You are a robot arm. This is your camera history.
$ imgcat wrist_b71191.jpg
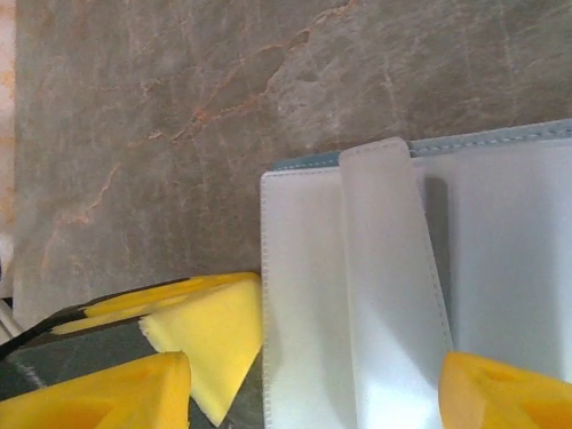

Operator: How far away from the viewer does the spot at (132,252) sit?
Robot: Approx. 25.5 cm.
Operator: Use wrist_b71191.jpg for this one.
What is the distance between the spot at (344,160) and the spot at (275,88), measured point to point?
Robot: Approx. 5.1 cm.
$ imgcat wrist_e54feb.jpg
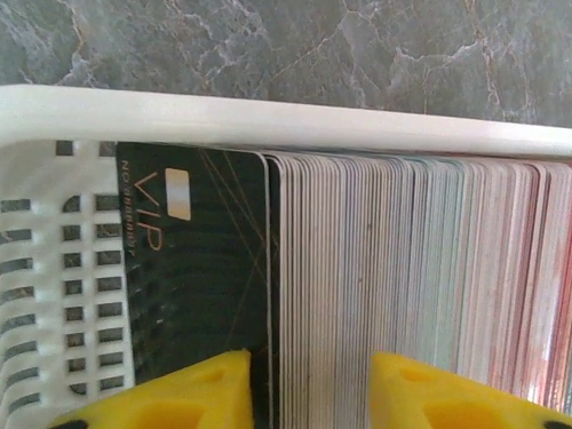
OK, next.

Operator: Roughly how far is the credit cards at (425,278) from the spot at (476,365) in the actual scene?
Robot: Approx. 3.4 cm.
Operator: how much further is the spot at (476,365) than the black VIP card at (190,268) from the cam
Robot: Approx. 2.2 cm.
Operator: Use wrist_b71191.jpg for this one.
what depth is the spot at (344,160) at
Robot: Approx. 12.6 cm.
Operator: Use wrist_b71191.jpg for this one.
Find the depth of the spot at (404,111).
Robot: Approx. 12.3 cm.
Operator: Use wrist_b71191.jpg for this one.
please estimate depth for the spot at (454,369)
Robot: Approx. 8.3 cm.
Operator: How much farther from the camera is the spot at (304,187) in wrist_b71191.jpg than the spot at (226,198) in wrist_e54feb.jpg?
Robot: 6.3 cm.
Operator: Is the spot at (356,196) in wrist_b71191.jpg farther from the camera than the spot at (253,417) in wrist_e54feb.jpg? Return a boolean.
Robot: True
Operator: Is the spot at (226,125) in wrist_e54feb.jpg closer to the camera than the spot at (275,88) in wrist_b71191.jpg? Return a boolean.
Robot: True
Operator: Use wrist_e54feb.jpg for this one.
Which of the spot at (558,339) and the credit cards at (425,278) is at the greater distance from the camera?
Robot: The spot at (558,339).
